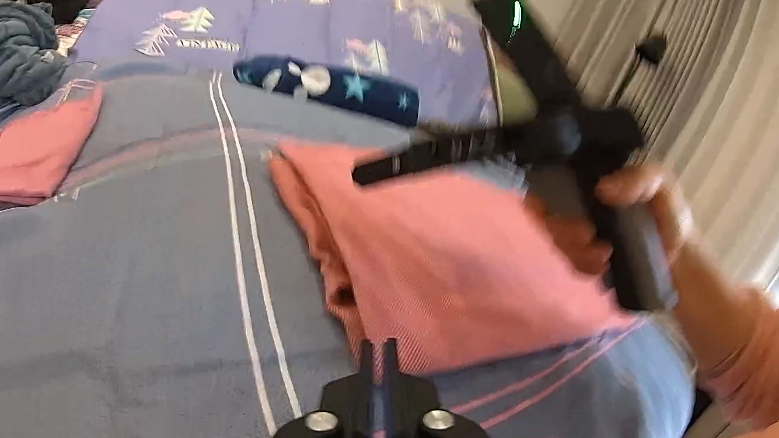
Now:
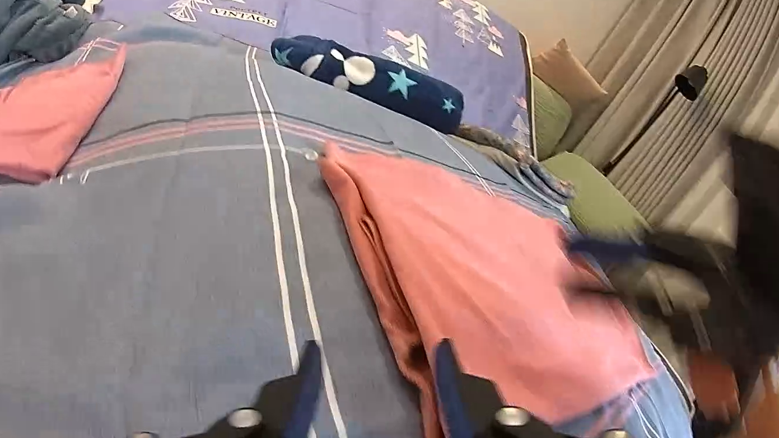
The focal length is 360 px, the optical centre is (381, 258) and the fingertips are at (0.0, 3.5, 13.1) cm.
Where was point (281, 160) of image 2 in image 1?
[239, 161]
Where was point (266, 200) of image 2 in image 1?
[226, 194]
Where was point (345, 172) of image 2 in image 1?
[292, 164]
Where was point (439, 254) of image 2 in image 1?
[375, 216]
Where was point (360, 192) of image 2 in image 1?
[305, 178]
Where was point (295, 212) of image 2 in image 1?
[249, 197]
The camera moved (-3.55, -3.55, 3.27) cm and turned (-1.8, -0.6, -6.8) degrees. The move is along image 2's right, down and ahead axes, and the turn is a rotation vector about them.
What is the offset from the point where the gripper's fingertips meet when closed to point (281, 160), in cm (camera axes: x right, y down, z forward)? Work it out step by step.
Match in image 1: (239, 161)
Lens distortion: too large to triangulate
Depth ≈ 26.5 cm
Right of the camera ≈ -7.8 cm
Down from the camera ≈ -7.6 cm
From the fingertips = (right, down, depth) - fingertips = (-7.8, -7.6, 26.5) - (0.0, 3.5, 13.1) = (-7.8, -11.1, 13.4) cm
Between the fingers? no
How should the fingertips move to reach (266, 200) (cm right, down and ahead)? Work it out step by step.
Match in image 1: (226, 194)
Lens distortion: too large to triangulate
Depth ≈ 22.6 cm
Right of the camera ≈ -7.5 cm
Down from the camera ≈ -3.8 cm
From the fingertips = (right, down, depth) - fingertips = (-7.5, -3.8, 22.6) - (0.0, 3.5, 13.1) = (-7.5, -7.3, 9.5) cm
Between the fingers? no
